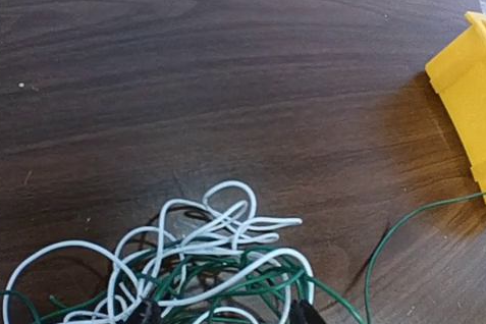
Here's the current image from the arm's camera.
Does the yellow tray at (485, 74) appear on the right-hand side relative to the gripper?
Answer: yes
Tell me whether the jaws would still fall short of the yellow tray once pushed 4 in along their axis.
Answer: yes
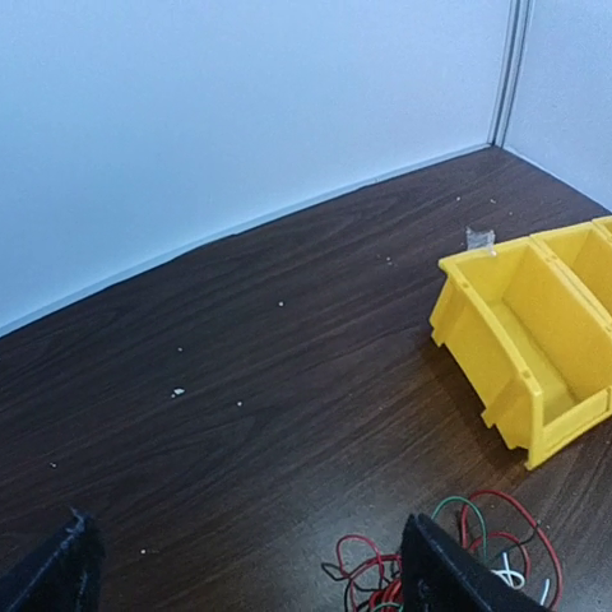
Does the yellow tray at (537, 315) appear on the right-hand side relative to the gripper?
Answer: yes
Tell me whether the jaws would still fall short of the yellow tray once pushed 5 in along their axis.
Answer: yes
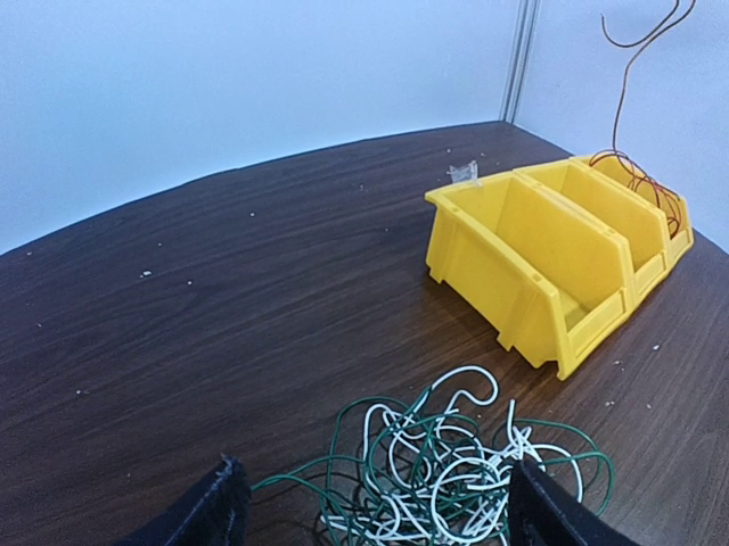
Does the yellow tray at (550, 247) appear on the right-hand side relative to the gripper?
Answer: yes
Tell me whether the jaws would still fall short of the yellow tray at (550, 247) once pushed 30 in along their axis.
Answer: no
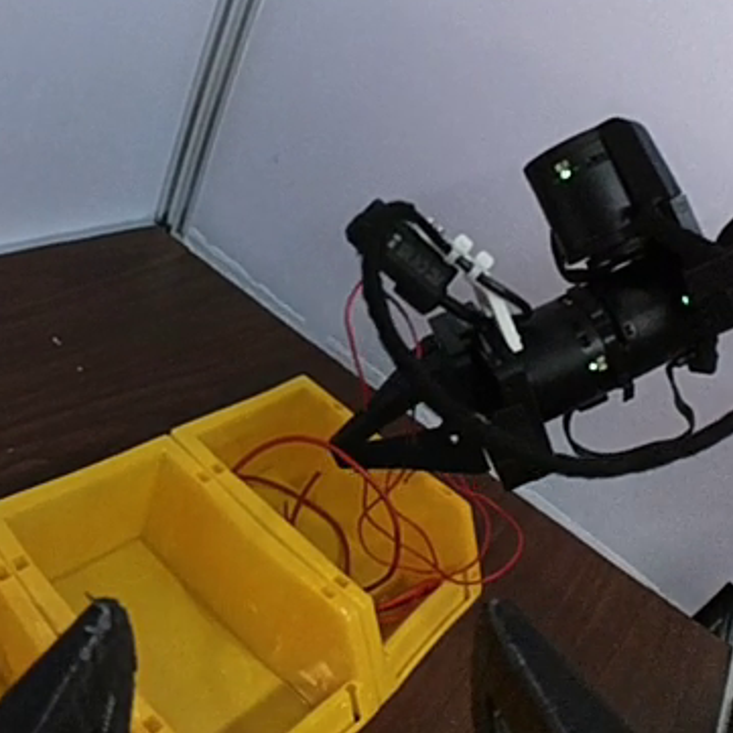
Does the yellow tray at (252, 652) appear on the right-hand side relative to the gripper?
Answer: no
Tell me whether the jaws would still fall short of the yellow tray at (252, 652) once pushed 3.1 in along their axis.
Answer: yes
